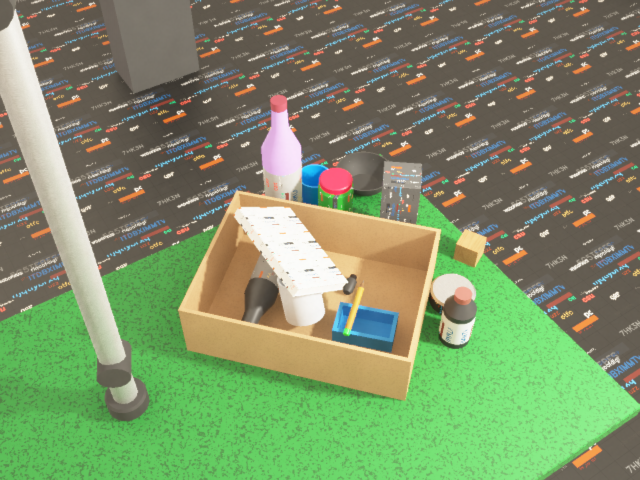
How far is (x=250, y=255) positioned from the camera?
1.532m

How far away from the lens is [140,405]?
1274mm

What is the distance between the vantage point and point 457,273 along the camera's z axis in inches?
59.19

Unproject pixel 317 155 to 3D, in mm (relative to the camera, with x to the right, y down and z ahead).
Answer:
(-10, -343, 3111)

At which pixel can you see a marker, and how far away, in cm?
[353,309], 137.5 cm

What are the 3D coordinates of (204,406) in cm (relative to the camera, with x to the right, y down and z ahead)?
(-19.7, 28.4, 130.7)

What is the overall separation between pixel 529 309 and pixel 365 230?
1.126ft

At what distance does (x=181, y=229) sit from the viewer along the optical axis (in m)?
2.837

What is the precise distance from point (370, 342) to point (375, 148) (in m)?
1.862

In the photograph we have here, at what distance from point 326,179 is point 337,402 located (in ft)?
1.394

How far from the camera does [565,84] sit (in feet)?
11.243

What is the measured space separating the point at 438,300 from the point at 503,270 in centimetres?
135.6

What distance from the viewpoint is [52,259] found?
2.740 meters

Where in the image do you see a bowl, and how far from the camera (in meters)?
(364, 172), 1.689 meters

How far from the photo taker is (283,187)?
1497 millimetres

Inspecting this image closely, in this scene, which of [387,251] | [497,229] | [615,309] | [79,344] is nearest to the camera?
[79,344]

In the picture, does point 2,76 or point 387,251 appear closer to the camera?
point 2,76

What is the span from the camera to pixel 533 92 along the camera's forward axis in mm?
3388

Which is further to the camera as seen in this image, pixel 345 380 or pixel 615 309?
pixel 615 309
